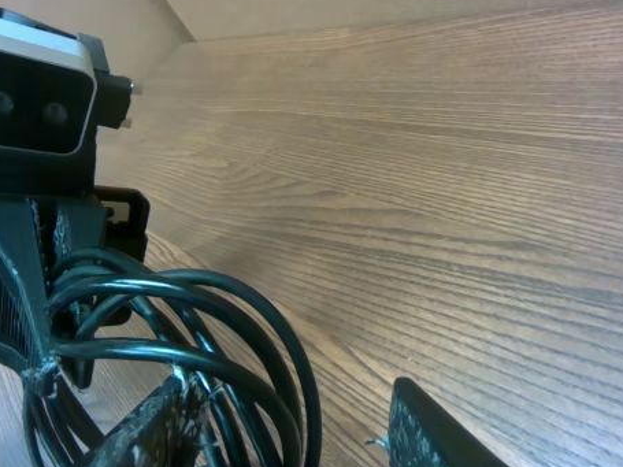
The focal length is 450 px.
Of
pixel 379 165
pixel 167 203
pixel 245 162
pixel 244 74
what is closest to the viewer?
pixel 379 165

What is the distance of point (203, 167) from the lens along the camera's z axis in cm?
57.3

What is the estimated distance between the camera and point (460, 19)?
482 mm

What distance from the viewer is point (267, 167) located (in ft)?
1.635

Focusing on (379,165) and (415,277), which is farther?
(379,165)

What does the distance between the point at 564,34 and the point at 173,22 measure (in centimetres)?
78.0

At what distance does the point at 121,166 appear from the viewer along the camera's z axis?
71.5cm

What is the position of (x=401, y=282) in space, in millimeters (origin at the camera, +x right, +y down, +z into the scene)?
(65, 36, 326)

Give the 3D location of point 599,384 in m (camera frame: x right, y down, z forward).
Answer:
(0.149, 0.078, 0.232)

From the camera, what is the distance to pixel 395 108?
449 millimetres

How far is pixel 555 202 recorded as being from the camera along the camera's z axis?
0.998 ft

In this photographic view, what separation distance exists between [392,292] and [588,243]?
0.127m

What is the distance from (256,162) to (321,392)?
0.295 m

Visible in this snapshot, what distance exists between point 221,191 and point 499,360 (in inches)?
14.08

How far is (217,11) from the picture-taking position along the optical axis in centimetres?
77.2

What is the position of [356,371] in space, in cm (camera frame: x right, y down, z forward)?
(3.0, 9.4, 30.2)

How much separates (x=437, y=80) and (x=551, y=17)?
0.366 feet

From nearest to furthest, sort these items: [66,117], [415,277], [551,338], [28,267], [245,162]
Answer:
[28,267], [66,117], [551,338], [415,277], [245,162]

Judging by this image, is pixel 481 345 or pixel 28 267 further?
pixel 481 345

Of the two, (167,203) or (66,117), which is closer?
(66,117)

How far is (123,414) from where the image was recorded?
386 millimetres

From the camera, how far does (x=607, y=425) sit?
0.725 feet

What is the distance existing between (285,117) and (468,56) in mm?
217
